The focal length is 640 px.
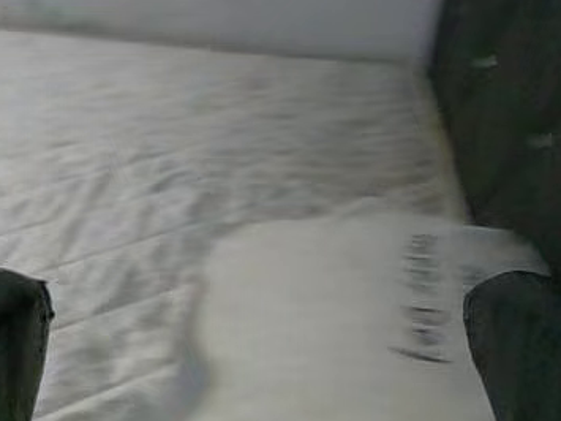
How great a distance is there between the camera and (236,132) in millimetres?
1030

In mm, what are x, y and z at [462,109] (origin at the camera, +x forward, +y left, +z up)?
(958, -254, 140)

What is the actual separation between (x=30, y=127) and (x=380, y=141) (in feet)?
1.803

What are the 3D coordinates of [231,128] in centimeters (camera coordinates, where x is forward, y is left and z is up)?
(104.0, 8.0, 12.9)

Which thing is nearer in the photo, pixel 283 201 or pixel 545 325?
pixel 545 325

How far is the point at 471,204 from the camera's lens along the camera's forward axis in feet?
2.771

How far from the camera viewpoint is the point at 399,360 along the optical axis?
406mm

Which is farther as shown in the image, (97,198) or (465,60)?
(465,60)

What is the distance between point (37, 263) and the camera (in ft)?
2.348

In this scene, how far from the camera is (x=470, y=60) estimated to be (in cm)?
95.8

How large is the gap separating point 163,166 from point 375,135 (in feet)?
1.133

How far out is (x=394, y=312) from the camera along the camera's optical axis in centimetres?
44.6

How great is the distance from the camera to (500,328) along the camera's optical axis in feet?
0.325

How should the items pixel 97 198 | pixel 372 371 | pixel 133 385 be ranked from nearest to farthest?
pixel 372 371 < pixel 133 385 < pixel 97 198

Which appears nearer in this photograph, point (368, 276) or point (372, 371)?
point (372, 371)

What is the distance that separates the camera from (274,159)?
0.966m

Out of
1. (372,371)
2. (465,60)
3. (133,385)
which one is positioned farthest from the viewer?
(465,60)

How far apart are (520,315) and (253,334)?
379 millimetres

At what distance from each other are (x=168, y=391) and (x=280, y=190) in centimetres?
38.1

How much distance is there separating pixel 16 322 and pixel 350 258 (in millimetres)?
441

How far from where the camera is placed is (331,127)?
1.069 meters

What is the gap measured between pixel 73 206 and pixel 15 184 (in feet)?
0.343

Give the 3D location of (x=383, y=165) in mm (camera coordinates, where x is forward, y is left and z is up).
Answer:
(976, -148, 65)
